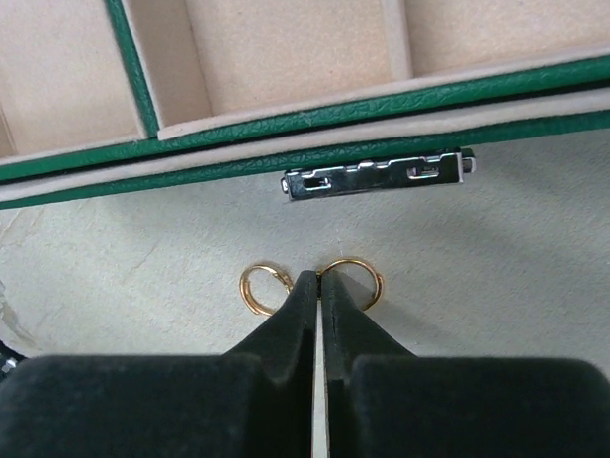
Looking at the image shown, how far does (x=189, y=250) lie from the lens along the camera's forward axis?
168mm

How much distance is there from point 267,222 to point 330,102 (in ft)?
0.278

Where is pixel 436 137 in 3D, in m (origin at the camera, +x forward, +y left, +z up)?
(0.071, -0.022, 0.015)

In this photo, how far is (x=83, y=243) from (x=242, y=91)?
0.421 feet

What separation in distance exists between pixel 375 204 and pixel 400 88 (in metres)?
0.072

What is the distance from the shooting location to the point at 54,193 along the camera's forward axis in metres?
0.100

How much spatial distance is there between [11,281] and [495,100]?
22.5 cm

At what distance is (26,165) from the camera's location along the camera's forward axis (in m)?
0.098

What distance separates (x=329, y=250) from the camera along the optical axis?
149mm

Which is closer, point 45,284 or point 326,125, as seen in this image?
point 326,125

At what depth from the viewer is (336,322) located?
9.6cm

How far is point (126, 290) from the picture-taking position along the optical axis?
0.610 feet

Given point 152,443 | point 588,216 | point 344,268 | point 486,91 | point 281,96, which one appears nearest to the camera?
point 152,443

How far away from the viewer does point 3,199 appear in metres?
0.103

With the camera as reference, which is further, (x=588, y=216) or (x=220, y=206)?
(x=220, y=206)

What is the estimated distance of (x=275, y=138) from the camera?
7.7 cm

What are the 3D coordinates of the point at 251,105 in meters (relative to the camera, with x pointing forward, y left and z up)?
(0.092, 0.011, 0.026)

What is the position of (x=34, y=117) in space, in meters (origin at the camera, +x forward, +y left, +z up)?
(0.114, 0.070, 0.029)

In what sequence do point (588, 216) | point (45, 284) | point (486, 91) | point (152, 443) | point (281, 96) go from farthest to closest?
point (45, 284)
point (588, 216)
point (281, 96)
point (486, 91)
point (152, 443)

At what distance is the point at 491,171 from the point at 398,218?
0.031m

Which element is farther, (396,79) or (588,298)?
(588,298)

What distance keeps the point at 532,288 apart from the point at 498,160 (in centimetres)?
4.2

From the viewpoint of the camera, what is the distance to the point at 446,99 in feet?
0.218
